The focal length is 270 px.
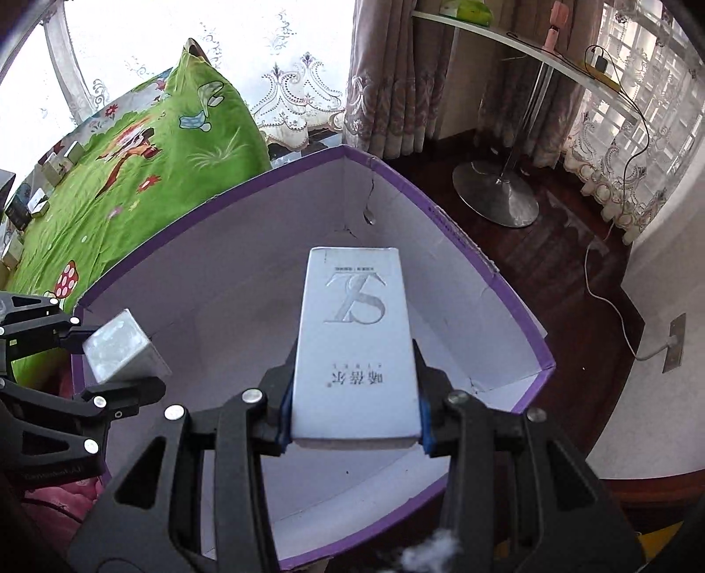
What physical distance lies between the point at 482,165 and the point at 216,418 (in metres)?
1.40

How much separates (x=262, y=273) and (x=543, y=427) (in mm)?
285

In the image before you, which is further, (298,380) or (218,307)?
(218,307)

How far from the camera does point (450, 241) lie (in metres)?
0.19

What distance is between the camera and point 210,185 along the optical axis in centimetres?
21.1

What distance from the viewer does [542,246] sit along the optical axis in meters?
0.99

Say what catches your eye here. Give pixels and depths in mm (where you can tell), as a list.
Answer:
- small white box [121,346]
- carton [498,278]: 159 mm

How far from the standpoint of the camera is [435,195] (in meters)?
1.07

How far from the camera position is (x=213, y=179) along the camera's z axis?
0.21m

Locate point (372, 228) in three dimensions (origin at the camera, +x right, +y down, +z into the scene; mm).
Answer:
(16, -48, 277)

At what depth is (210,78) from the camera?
9.69 inches

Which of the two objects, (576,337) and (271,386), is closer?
(271,386)

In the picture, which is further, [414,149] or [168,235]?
[414,149]

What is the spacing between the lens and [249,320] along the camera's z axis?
0.26m

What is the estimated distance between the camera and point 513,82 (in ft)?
2.92

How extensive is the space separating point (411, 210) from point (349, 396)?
6.42 inches

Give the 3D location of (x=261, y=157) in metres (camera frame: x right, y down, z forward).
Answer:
(-0.096, -0.118, 0.243)

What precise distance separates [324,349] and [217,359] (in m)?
0.20
